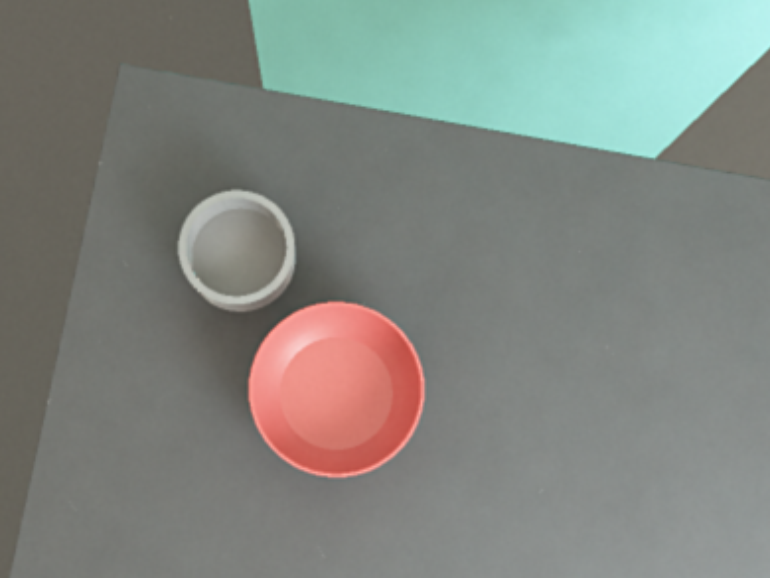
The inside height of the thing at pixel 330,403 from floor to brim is 35 mm.
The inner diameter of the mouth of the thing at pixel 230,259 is 65 mm.
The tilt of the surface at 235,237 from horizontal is 0°.
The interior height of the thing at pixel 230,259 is 25 mm.
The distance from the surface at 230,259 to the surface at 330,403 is 118 mm.
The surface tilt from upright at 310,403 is 90°.
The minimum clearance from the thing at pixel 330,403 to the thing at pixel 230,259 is 21 mm.
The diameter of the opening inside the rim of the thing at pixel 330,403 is 107 mm.
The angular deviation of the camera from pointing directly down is 11°.
